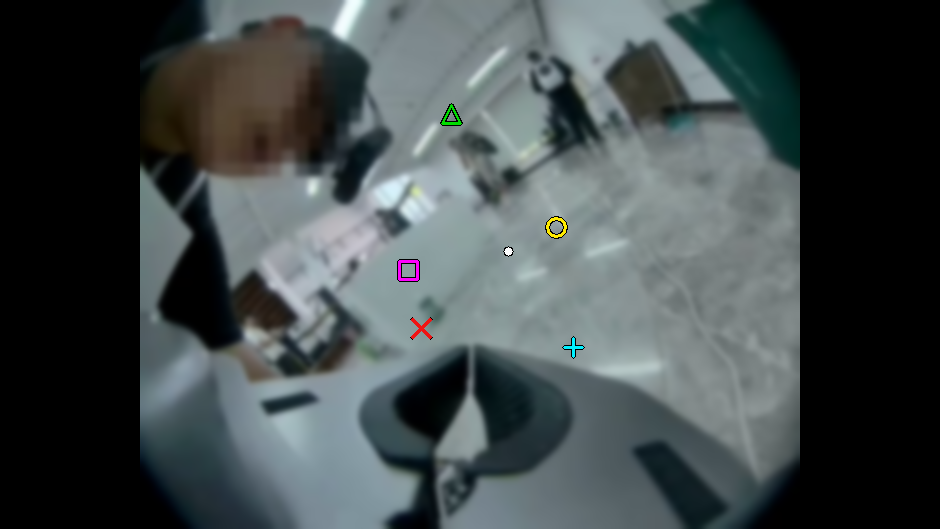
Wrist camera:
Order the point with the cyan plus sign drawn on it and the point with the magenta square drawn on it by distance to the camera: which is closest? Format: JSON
{"result": "point with the cyan plus sign drawn on it"}
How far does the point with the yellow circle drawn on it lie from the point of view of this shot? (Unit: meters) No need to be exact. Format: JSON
{"result_m": 0.93}
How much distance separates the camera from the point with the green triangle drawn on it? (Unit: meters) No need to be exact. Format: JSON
{"result_m": 4.03}
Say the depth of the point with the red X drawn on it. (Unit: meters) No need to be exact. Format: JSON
{"result_m": 1.05}
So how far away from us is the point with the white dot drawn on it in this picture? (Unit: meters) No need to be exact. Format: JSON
{"result_m": 1.16}
